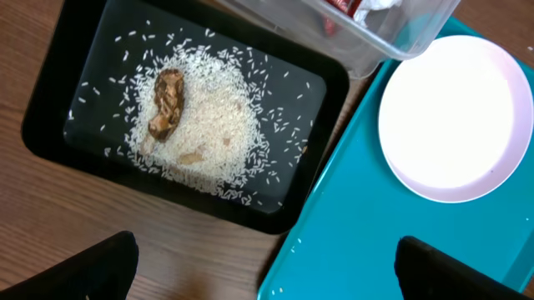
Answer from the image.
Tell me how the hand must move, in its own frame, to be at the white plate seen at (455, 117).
Right 22.1 cm, then down 3.3 cm, then forward 23.2 cm

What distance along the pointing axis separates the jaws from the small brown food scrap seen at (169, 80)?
About 19.4 cm

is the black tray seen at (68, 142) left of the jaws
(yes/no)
Yes

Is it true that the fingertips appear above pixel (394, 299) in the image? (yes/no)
Yes

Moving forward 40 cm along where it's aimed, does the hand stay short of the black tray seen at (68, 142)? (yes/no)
No

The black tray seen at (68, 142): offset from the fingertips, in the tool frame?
Left 20.9 cm, then down 4.4 cm, then forward 18.5 cm

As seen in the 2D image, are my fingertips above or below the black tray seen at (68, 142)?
Below

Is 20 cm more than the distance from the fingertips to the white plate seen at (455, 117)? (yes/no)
No

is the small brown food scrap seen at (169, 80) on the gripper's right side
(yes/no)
No

